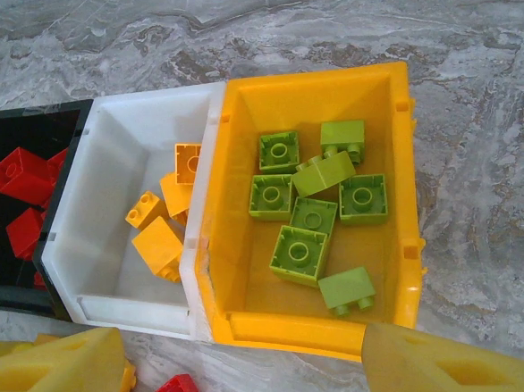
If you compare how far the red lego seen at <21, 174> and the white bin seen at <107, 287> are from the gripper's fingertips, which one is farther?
the red lego
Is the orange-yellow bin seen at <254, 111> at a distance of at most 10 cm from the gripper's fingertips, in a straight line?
nope
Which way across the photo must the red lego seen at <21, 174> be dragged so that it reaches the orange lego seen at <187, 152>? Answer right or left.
right
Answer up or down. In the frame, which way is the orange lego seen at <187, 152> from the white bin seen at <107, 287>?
up
